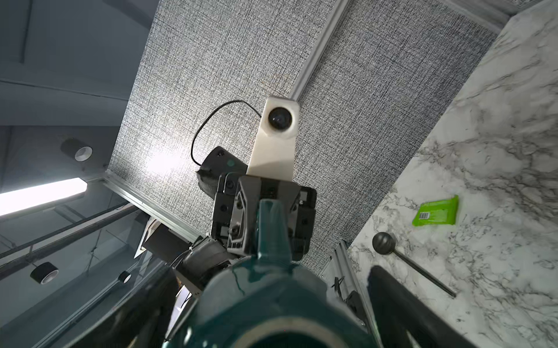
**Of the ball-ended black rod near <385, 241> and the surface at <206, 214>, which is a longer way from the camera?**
the surface at <206, 214>

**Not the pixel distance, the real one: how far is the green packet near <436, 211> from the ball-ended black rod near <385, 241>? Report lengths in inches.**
5.0 in

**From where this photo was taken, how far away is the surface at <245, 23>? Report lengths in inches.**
24.6 in

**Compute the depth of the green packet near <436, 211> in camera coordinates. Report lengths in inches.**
14.6 in

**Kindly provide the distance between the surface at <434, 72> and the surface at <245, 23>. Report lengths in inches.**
23.4 in

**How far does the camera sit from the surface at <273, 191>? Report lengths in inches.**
7.2 in

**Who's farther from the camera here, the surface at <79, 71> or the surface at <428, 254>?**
the surface at <79, 71>

